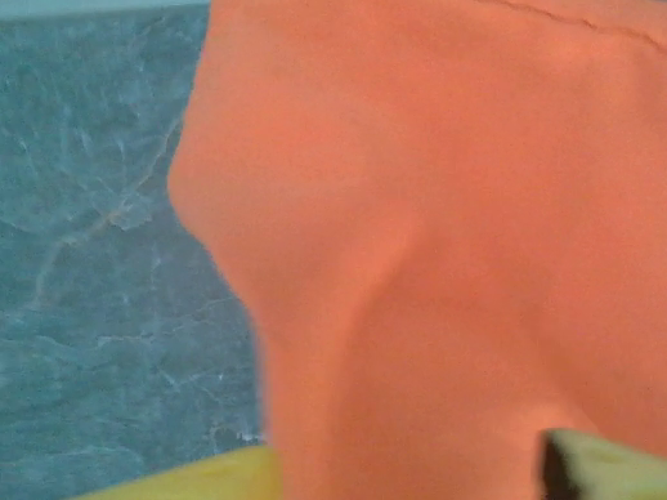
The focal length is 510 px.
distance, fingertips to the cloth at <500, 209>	145 mm
